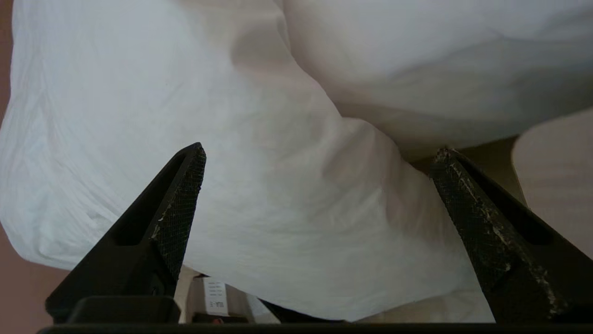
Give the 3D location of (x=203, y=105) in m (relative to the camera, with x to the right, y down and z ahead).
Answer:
(-0.060, -0.040, 0.198)

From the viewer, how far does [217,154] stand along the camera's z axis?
0.206 meters

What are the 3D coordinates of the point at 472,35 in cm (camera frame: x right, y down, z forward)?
(9.8, -7.2, 16.3)

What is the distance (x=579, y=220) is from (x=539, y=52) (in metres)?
0.518

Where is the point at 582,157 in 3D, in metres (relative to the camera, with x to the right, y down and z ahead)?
(0.503, -0.014, 0.517)

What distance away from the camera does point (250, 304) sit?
71.0 centimetres

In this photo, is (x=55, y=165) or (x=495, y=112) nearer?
(x=495, y=112)

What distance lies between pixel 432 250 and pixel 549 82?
0.462 feet

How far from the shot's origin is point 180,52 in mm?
196

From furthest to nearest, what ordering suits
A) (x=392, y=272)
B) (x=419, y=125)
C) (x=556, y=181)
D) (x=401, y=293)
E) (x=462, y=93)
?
(x=556, y=181), (x=401, y=293), (x=392, y=272), (x=419, y=125), (x=462, y=93)

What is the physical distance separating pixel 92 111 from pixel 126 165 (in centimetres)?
7.1

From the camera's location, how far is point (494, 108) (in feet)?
0.662

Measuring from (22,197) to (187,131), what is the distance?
806mm

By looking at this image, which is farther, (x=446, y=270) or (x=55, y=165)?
(x=55, y=165)

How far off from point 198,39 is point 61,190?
613mm

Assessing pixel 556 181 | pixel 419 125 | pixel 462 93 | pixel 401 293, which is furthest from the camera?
pixel 556 181

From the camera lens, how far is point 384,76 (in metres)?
0.181

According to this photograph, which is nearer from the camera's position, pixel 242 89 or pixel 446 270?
pixel 242 89

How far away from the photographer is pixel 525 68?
0.179m

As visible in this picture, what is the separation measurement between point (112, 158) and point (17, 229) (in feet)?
2.523

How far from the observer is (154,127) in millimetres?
249

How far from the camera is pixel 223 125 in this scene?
0.191 m

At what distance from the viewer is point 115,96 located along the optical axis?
0.902ft
